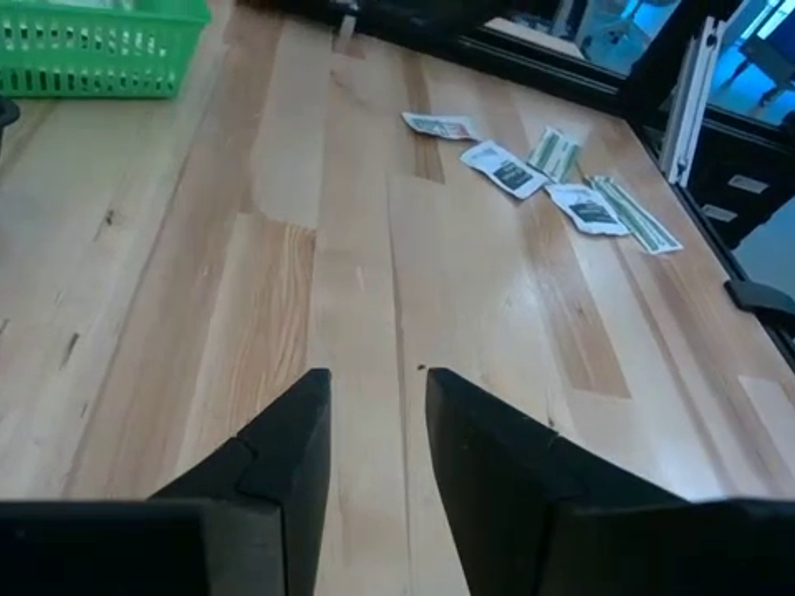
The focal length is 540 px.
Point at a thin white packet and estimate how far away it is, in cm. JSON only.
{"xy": [449, 126], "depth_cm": 43.0}
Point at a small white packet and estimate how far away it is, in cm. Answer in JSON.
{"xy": [486, 158], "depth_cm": 41.2}
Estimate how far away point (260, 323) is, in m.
0.246
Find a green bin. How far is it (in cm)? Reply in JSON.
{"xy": [43, 48], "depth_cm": 28.2}
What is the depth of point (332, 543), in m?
0.189
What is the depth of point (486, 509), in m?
0.077
